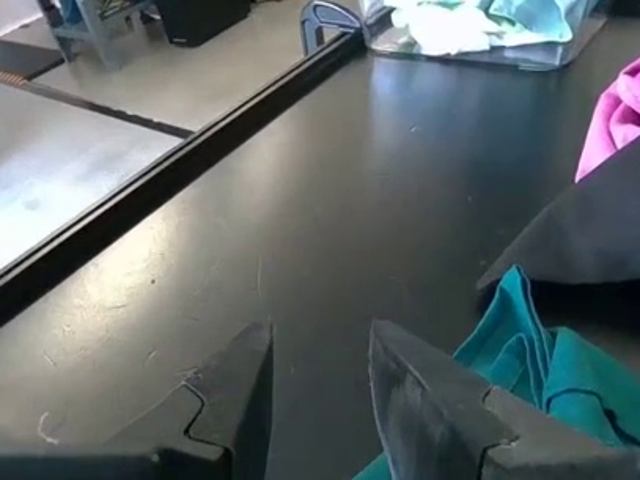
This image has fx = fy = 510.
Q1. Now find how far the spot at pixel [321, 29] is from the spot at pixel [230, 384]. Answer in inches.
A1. 26.3 inches

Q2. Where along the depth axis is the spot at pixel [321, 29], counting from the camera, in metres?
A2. 0.672 metres

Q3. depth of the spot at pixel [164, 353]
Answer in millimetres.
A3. 313 millimetres

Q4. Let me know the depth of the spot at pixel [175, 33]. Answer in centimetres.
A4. 349.3 centimetres

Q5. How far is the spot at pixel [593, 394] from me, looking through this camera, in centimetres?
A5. 19.5 centimetres

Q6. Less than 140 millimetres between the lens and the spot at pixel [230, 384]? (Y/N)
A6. Y

